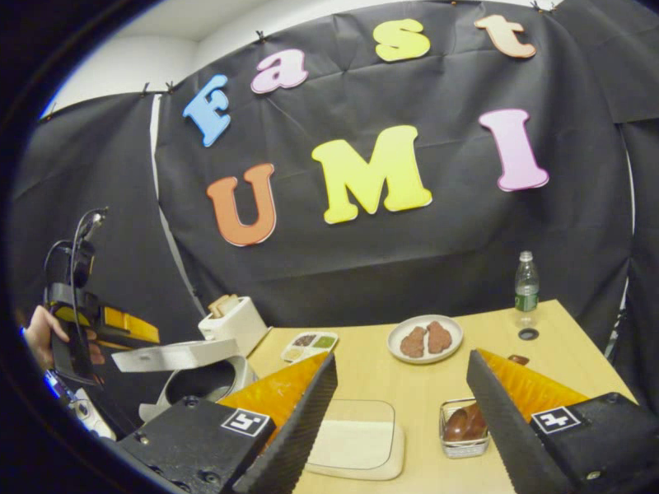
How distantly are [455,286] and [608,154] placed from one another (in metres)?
0.821

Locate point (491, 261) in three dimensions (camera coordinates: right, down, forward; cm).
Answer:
(50.2, 5.1, 72.2)

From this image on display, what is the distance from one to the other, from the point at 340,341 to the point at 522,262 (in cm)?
57.2

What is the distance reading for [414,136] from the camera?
76.4 cm

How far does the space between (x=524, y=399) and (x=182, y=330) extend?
1172 millimetres

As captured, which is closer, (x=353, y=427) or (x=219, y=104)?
(x=353, y=427)

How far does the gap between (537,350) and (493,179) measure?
0.582 metres

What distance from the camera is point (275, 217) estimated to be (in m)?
0.947

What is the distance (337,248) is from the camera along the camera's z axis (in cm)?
89.5

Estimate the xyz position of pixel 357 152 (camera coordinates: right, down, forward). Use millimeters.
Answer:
(80, -354, 833)

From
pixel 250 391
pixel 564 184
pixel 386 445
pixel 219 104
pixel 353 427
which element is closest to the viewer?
pixel 250 391

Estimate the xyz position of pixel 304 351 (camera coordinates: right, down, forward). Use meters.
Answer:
(-0.089, 0.345, 0.730)

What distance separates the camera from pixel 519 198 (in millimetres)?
654

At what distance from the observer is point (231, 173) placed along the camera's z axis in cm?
94.3

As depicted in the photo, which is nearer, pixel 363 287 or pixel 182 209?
pixel 363 287

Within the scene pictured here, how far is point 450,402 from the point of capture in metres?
0.378

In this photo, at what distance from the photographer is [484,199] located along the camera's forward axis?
703mm

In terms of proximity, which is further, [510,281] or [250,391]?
[510,281]

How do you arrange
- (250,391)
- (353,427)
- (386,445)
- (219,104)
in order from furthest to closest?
(219,104), (353,427), (386,445), (250,391)

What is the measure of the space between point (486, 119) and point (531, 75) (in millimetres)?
324

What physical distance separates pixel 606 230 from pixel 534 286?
0.489 metres

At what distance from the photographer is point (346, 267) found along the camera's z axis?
35.10 inches

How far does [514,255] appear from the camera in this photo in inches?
27.14
